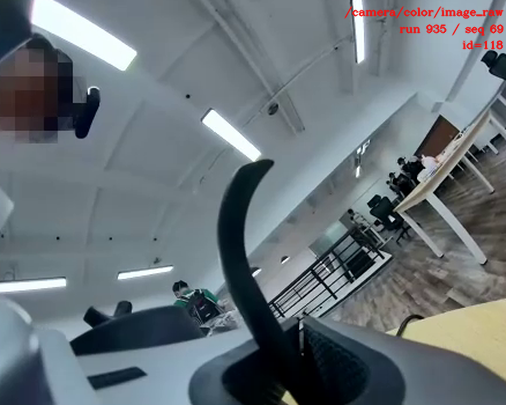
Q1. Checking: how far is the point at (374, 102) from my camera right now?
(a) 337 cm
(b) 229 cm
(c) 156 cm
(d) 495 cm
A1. a

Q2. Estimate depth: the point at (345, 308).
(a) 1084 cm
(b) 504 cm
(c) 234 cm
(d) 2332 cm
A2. c

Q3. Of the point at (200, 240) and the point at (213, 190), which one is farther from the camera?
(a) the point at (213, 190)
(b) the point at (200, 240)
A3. b

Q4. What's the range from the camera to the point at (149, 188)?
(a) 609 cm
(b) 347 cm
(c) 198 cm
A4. b

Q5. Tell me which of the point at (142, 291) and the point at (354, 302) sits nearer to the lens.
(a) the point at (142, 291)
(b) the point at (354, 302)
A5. b

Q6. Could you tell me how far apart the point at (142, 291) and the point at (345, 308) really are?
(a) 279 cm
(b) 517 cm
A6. b

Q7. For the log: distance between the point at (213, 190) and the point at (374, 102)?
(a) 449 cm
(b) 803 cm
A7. a

